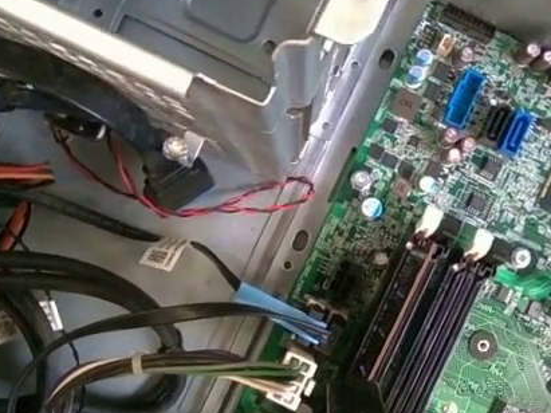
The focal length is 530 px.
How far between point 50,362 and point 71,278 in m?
0.045

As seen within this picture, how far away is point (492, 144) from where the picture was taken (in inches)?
8.01

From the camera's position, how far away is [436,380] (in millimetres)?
202

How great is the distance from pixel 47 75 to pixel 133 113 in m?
0.021

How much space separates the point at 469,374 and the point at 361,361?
4.7 centimetres

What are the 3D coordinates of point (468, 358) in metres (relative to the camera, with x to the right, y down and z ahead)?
(0.079, 0.062, 0.208)

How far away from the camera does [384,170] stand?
0.212 metres

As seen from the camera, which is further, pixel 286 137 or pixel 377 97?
pixel 377 97

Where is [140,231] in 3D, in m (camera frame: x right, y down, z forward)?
(-0.056, 0.011, 0.225)

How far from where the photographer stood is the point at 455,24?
210 millimetres

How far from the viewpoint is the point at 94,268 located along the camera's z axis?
0.602 ft

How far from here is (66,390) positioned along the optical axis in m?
0.165

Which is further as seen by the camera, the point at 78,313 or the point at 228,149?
the point at 78,313

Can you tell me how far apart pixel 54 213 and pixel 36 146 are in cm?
2.9

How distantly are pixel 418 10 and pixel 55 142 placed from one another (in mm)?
162

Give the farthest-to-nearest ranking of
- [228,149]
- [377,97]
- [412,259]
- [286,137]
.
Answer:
[377,97]
[412,259]
[228,149]
[286,137]

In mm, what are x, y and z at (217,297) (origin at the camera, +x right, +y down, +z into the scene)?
(-24, 38, 224)

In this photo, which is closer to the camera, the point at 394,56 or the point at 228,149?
the point at 228,149

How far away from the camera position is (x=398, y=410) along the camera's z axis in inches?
7.92

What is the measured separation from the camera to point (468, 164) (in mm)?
211

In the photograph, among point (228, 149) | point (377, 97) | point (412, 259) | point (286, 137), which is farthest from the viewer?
point (377, 97)

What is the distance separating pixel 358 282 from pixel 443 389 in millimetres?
59

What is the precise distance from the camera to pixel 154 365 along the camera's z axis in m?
0.157
